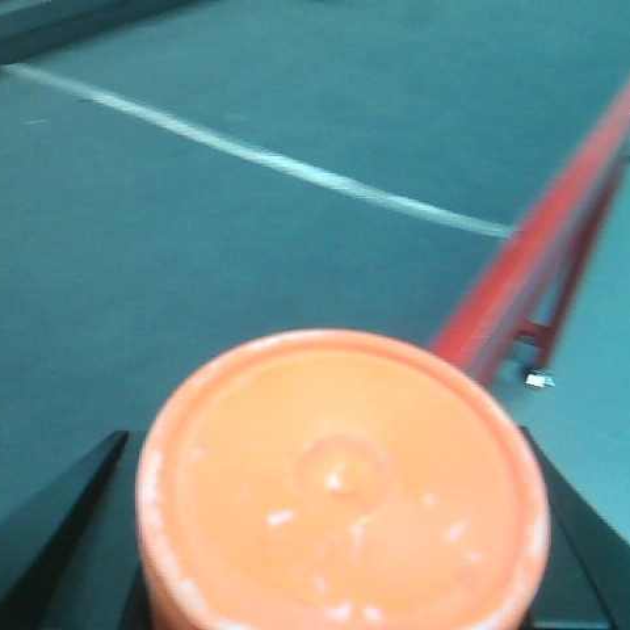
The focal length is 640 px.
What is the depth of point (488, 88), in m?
1.027
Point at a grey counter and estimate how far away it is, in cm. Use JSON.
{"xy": [168, 263], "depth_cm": 66.6}
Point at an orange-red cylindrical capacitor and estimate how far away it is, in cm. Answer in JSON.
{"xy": [344, 479], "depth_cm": 9.1}
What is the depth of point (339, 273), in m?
0.652
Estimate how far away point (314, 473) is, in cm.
9.1
